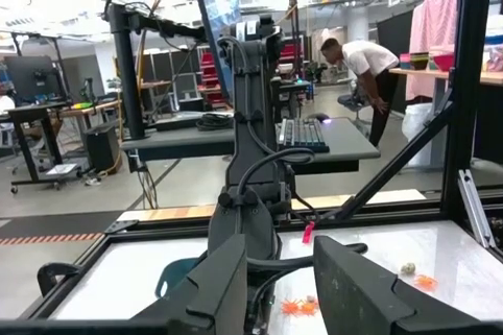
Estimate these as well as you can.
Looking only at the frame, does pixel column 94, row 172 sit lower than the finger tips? No.
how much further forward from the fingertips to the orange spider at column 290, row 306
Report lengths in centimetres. Around 30.6 cm to go.
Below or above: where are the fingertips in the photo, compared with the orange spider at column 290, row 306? In the photo, the fingertips are above the orange spider at column 290, row 306.
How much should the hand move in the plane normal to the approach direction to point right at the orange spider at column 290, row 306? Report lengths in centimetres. Move 4.7 cm right and 26.8 cm down.
